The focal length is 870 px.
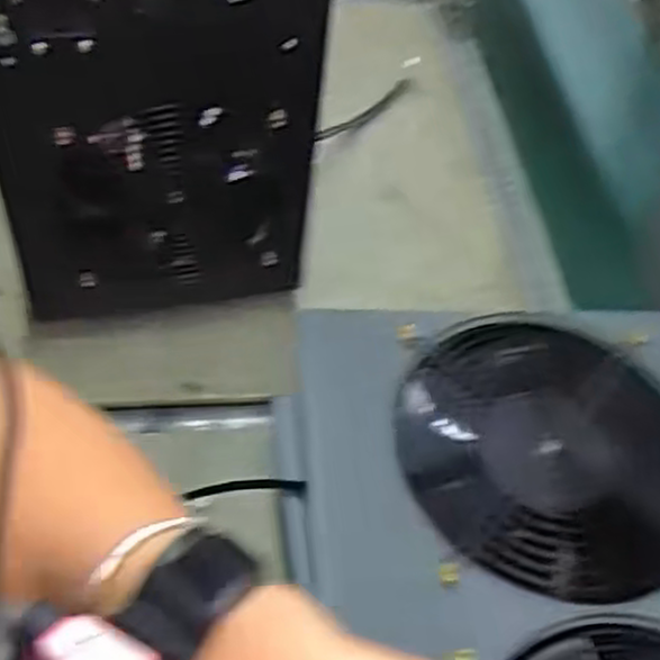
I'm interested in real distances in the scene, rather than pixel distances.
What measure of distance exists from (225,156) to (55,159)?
0.136 metres

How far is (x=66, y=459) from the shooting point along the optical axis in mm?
352

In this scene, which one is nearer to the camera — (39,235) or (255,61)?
(255,61)

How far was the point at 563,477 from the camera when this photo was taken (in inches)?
21.34

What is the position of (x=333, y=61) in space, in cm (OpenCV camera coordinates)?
(0.5, -36.9, 117.7)

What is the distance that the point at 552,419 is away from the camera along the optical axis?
56.8cm

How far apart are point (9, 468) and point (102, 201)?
1.431 ft

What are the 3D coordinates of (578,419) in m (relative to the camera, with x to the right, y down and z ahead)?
(0.161, 0.058, 0.569)

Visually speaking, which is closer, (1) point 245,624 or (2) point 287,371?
(1) point 245,624

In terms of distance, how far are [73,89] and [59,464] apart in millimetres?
372

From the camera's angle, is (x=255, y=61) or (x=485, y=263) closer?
(x=255, y=61)

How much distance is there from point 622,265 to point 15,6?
1.019 metres

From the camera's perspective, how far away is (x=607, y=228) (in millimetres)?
1352

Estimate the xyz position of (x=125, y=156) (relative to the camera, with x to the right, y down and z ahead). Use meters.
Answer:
(-0.164, -0.138, 0.689)

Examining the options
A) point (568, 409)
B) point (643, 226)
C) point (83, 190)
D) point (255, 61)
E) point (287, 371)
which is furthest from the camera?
point (643, 226)

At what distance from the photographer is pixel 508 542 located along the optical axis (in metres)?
0.501

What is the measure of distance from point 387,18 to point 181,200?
66.7 centimetres

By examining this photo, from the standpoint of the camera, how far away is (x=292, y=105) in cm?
69.3

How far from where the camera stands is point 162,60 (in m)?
0.620

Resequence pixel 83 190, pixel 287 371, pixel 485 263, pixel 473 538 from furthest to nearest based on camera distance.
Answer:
pixel 485 263 > pixel 287 371 > pixel 83 190 > pixel 473 538

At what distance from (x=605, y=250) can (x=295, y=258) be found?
27.55 inches

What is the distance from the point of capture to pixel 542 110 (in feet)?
4.399

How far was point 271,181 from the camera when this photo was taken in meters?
0.758
